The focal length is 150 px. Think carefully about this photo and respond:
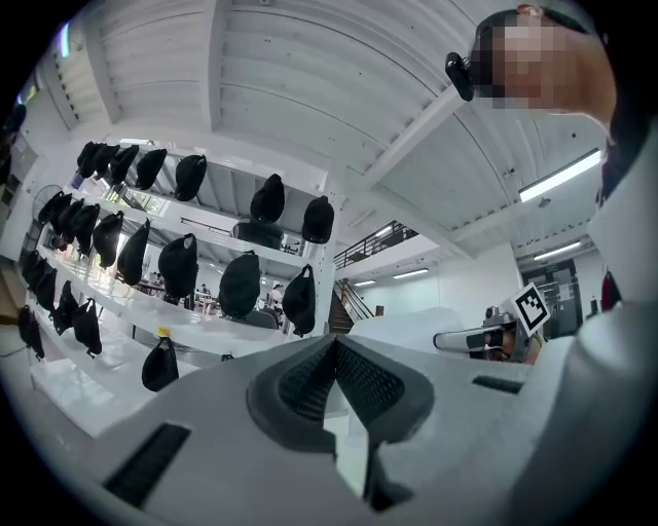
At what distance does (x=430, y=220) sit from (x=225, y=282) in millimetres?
2714

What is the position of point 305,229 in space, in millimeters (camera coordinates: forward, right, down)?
(734, -120, -144)

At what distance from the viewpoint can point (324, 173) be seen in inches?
60.98

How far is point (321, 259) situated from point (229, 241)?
41.1 centimetres

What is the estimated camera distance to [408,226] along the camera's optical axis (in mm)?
2178

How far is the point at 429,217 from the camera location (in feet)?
7.23

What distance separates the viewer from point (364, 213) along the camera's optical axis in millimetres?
4598

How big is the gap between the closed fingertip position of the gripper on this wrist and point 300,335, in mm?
551

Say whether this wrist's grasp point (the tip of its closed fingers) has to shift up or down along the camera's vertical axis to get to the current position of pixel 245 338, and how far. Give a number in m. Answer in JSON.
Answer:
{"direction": "down", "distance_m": 0.325}

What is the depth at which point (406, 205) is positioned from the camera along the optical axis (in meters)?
2.00

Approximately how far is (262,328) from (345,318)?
344.5 cm

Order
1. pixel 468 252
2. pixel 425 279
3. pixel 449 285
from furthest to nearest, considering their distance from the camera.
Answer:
pixel 425 279 → pixel 449 285 → pixel 468 252

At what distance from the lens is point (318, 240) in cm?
72.5

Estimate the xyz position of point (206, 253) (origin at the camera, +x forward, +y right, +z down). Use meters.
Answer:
(0.867, -0.828, -0.041)

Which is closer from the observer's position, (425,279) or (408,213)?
(408,213)

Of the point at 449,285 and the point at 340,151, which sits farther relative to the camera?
the point at 449,285

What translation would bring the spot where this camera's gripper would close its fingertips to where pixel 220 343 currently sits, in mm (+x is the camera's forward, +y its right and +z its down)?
(355, -420, 264)

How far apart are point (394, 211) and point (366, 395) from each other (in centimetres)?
215.4

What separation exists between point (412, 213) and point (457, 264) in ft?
7.77

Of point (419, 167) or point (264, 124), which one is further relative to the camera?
point (419, 167)

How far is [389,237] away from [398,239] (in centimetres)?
33.8

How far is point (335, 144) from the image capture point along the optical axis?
1427 millimetres

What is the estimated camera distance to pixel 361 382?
0.233 feet

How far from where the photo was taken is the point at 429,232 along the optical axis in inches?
88.04

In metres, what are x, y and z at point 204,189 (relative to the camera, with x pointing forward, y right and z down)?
(0.846, -0.881, -0.488)

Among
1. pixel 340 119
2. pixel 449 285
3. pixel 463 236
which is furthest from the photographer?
pixel 449 285

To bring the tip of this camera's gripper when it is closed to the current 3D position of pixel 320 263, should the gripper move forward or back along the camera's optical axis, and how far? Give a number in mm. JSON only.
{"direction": "forward", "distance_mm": 615}
